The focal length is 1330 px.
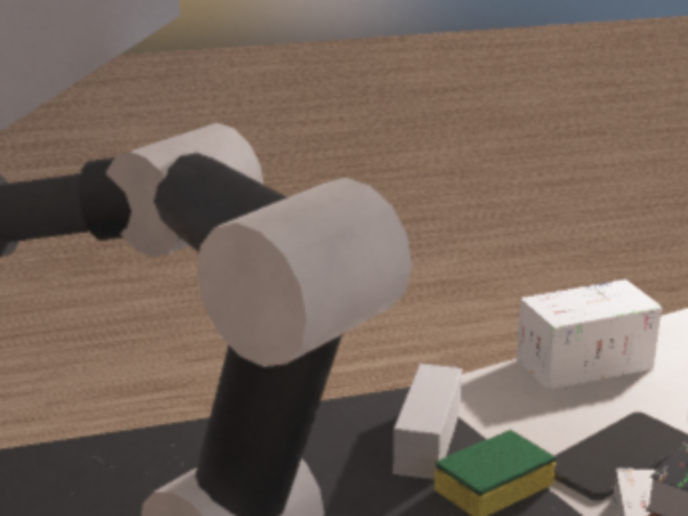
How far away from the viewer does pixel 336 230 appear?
2.245 ft

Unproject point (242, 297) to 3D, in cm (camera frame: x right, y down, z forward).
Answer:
(-5.2, 2.1, 68.9)

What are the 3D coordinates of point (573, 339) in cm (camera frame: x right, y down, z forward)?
(22.2, 7.8, 127.9)

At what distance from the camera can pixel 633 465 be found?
3.793 ft

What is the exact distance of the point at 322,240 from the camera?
67.5cm

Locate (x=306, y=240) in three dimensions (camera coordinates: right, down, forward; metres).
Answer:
(-0.019, -0.009, 0.670)

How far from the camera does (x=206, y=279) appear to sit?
0.703 m

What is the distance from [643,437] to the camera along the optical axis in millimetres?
1199

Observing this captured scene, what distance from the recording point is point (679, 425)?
123.4 centimetres

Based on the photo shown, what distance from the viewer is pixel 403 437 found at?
1139mm

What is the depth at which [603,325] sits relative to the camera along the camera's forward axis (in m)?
1.286

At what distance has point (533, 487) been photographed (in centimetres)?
112.3
